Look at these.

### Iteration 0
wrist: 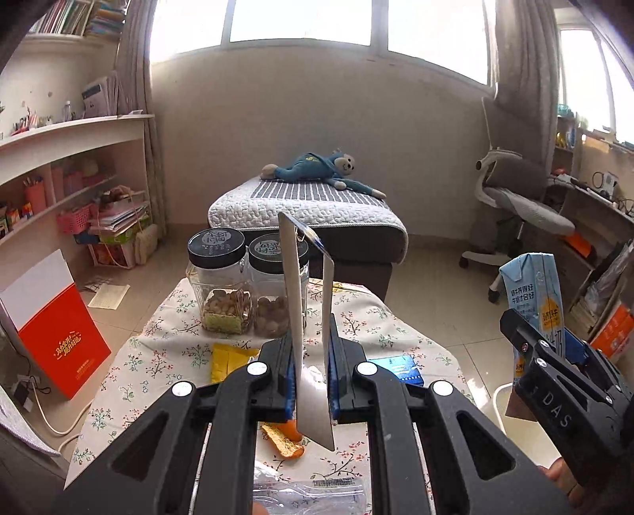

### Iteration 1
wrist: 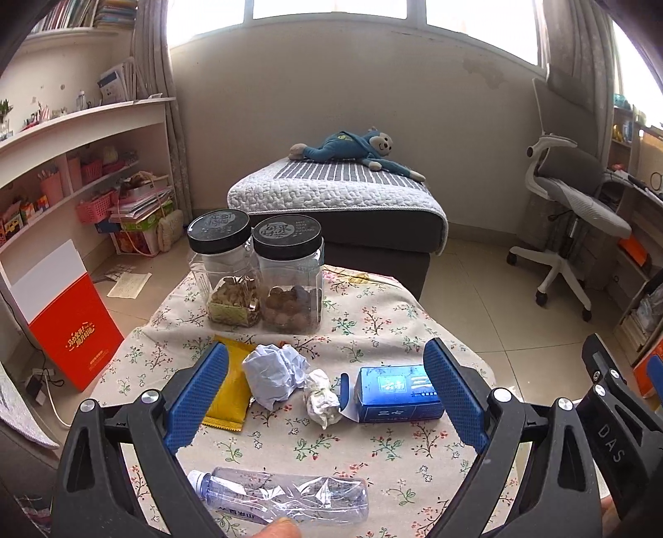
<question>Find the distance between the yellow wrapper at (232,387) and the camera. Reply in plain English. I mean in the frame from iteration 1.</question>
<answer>Seen from the camera, the yellow wrapper at (232,387) lies at a depth of 28.2 cm.</answer>
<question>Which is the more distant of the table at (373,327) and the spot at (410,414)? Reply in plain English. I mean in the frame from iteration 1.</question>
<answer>Of the table at (373,327) and the spot at (410,414), the one farther from the camera is the table at (373,327).</answer>
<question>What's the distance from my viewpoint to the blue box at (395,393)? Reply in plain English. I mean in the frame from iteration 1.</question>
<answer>The distance from the camera to the blue box at (395,393) is 26.0 cm.</answer>
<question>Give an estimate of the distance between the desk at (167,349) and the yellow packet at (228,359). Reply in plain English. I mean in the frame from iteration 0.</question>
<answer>A straight line from the desk at (167,349) to the yellow packet at (228,359) would be 12.2 cm long.</answer>
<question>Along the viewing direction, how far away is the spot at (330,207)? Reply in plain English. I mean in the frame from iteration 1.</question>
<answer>Along the camera's viewing axis, the spot at (330,207) is 57.4 cm out.</answer>
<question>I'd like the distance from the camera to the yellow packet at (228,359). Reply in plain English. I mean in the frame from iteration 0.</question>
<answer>Looking through the camera, the yellow packet at (228,359) is about 33.1 cm away.</answer>
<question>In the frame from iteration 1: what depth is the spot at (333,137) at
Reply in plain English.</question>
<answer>The spot at (333,137) lies at roughly 79.7 cm from the camera.</answer>
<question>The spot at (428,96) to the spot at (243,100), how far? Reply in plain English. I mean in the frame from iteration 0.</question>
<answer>Straight-line distance, the spot at (428,96) to the spot at (243,100): 93.5 cm.</answer>
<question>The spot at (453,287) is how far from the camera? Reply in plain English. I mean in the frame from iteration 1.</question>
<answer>The camera is separated from the spot at (453,287) by 90.3 cm.</answer>
